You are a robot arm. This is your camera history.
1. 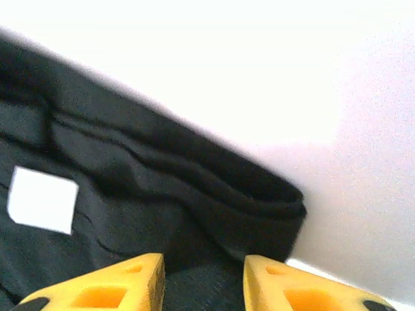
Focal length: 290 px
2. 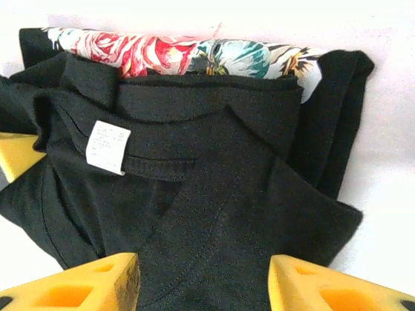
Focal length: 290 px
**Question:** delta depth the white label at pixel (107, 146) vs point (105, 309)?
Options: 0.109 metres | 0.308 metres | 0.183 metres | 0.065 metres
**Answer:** 0.109 metres

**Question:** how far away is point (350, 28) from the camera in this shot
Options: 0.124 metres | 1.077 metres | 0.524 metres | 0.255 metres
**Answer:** 0.124 metres

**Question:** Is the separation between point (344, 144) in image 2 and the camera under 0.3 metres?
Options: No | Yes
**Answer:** Yes

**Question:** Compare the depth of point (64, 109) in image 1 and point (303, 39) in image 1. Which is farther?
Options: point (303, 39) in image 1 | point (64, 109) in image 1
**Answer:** point (64, 109) in image 1

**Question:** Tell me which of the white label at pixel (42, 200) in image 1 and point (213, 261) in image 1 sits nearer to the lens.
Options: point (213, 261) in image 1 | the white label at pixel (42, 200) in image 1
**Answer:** point (213, 261) in image 1

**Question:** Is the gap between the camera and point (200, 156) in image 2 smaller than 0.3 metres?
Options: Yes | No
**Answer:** Yes

